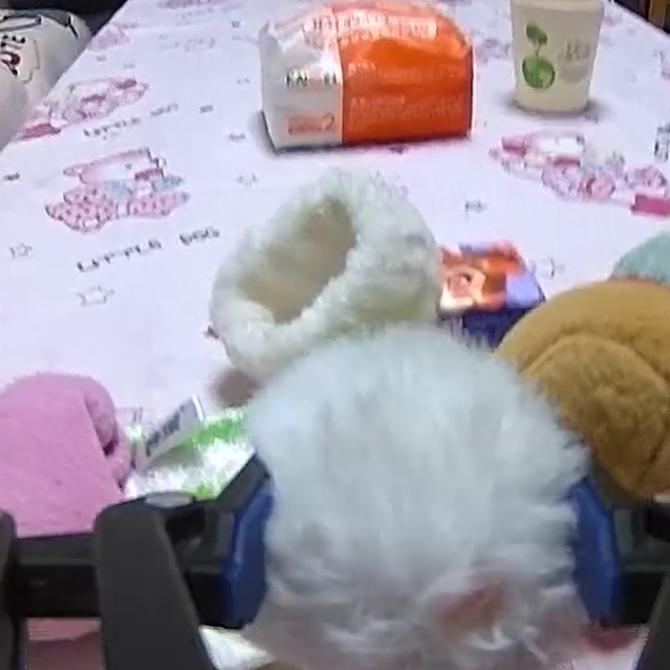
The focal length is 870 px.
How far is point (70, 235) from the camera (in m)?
0.344
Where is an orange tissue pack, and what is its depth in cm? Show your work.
Position in the image: (369, 74)
Opposite edges: (259, 75), (474, 59)
Size in the image = sqrt((474 - 259)^2 + (75 - 59)^2) = 216 px
Actual size ≈ 10.9 cm
Depth = focal length * actual size / size in the image = 870 * 10.9 / 216 = 43.9 cm
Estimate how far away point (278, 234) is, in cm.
24.5
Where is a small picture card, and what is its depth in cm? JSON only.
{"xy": [486, 277], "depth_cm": 27.6}
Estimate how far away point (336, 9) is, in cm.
43.5
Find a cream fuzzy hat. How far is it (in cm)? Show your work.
Position in the image: (323, 264)
Opposite edges: (210, 305), (429, 230)
Size in the image = sqrt((429 - 210)^2 + (305 - 230)^2) = 231 px
Actual size ≈ 6.7 cm
Depth = focal length * actual size / size in the image = 870 * 6.7 / 231 = 25.2 cm
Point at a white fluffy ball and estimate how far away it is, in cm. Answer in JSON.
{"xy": [416, 489], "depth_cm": 11.1}
